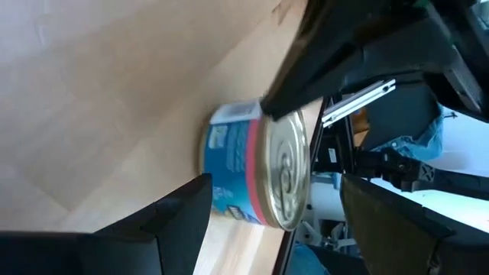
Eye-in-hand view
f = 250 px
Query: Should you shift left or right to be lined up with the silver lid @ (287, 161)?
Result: I'd say right.
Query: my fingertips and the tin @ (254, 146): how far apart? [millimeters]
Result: About 23 mm from the tin @ (254, 146).
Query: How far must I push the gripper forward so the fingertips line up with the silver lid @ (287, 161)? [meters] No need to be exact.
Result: Around 0.04 m forward.
